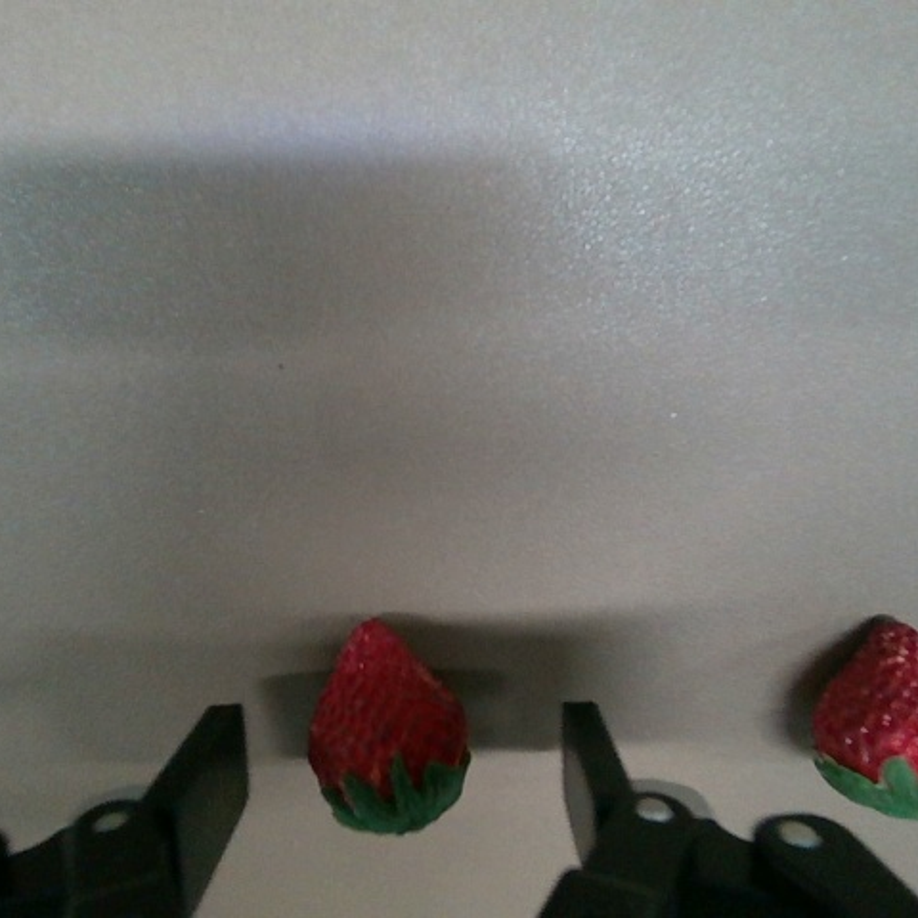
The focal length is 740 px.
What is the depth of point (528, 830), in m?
0.171
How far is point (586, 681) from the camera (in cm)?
16.0
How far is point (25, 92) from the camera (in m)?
0.122
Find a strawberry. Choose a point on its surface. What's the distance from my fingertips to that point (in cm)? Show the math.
Where the fingertips would meet: pixel (403, 731), depth ≈ 16.4 cm
Strawberry: pixel (391, 735), depth ≈ 13.5 cm
Forward = object depth - fingertip depth = 13.5 - 16.4 = -2.9 cm
Right of the fingertips ≈ 0.0 cm
Down from the fingertips ≈ -1.0 cm
Straight-line distance = √(forward² + right² + down²) = √((-2.9)² + 0.0² + (-1.0)²) = 3.1 cm
